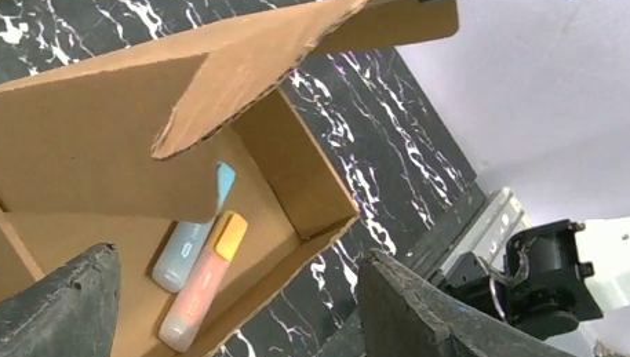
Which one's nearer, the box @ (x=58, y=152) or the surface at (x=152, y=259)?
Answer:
the box @ (x=58, y=152)
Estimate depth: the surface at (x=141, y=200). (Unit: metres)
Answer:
0.222 m
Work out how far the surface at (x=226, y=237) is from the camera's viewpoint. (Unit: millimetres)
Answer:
432 mm
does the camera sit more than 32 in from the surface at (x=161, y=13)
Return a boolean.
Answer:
false
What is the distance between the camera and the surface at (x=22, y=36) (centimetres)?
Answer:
39.8 cm
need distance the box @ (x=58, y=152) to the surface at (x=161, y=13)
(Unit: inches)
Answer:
12.5 in
